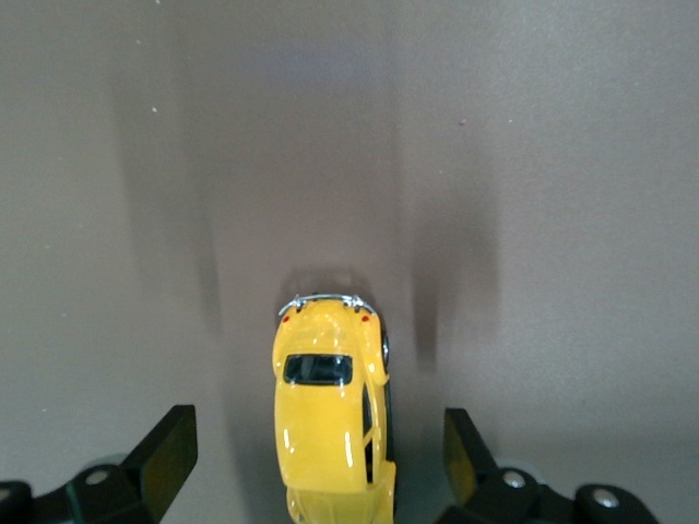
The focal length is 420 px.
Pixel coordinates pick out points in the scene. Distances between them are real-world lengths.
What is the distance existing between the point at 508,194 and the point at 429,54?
6.0 centimetres

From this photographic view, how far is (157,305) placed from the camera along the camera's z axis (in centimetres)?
19.8

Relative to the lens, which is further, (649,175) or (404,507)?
(404,507)

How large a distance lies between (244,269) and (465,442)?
11.4cm

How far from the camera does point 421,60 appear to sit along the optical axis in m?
0.16

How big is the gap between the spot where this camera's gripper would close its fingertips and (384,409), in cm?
2.7

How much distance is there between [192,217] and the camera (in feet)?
0.61

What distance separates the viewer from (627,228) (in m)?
0.15

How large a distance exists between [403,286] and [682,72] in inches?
4.74

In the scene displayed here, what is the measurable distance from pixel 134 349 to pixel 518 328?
0.18m

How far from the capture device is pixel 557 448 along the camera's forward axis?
6.82 inches

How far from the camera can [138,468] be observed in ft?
0.37

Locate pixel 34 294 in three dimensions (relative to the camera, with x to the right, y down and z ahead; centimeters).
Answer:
(-16.0, 1.5, 21.1)

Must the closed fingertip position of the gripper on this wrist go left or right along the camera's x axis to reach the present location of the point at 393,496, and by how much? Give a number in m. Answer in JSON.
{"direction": "right", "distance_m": 0.028}

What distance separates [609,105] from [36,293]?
266 mm

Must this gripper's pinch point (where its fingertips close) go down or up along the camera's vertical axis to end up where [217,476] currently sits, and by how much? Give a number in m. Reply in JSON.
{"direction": "down", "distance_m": 0.047}

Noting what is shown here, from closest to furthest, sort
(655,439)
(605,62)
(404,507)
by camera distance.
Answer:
(605,62) < (655,439) < (404,507)

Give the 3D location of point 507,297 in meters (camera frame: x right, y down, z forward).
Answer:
(0.061, 0.013, 0.166)

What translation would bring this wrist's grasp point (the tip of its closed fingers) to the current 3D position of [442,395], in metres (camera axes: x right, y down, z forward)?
(0.049, -0.003, 0.016)

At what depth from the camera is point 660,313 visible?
156 millimetres

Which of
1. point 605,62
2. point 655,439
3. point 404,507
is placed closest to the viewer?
point 605,62

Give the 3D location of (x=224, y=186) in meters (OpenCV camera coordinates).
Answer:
(-0.055, -0.033, 0.180)

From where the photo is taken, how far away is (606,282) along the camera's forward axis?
158 millimetres

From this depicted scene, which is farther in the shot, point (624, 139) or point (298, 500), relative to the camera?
point (298, 500)

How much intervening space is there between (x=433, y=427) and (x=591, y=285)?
3.44 inches

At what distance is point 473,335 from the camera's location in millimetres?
172
